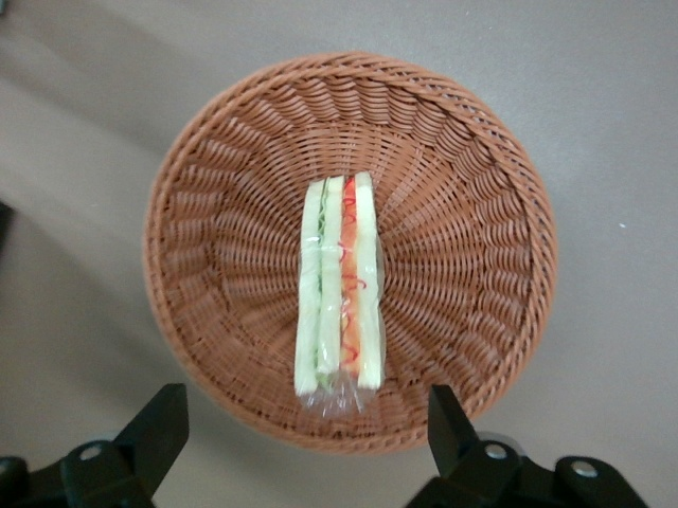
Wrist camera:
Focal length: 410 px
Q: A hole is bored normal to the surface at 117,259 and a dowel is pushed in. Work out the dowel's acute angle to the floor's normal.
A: 0°
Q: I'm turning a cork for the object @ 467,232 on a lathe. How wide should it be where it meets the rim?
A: 27.4cm
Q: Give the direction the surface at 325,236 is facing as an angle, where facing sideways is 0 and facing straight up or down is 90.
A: 50°
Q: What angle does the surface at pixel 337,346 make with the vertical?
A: 48°
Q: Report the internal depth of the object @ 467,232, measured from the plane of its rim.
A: 4.3cm
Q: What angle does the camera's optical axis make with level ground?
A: 74°
